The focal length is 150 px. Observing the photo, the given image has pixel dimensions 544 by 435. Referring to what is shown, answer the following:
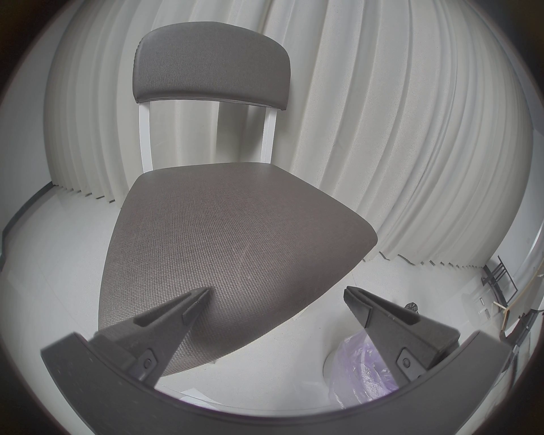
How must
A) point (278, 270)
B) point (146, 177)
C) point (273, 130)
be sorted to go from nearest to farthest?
1. point (278, 270)
2. point (146, 177)
3. point (273, 130)

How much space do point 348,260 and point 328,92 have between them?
54.8 centimetres

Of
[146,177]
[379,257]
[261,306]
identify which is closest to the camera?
[261,306]

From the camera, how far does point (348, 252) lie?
0.158 meters

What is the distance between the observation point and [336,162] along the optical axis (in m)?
0.531

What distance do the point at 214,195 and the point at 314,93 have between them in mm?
539

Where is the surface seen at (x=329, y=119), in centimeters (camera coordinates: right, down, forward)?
(20.1, -34.0, 42.5)

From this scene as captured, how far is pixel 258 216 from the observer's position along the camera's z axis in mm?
176

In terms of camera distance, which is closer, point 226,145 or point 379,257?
point 226,145

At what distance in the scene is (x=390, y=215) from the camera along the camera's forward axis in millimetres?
566

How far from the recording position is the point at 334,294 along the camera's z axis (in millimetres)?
567

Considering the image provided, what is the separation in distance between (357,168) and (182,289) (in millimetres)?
655

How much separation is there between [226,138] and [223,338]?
573mm

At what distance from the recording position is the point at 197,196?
0.196m

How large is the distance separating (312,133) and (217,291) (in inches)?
22.91

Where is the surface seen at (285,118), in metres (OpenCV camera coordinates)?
(0.048, -0.348, 0.450)

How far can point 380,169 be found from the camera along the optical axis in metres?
0.520

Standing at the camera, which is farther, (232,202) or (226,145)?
(226,145)

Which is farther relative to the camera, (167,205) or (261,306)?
(167,205)

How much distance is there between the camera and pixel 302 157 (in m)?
0.561

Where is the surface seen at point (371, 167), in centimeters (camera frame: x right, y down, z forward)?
(38.6, -19.7, 47.9)

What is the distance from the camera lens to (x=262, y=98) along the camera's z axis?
1.053 feet

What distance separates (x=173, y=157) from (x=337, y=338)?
101.6 cm
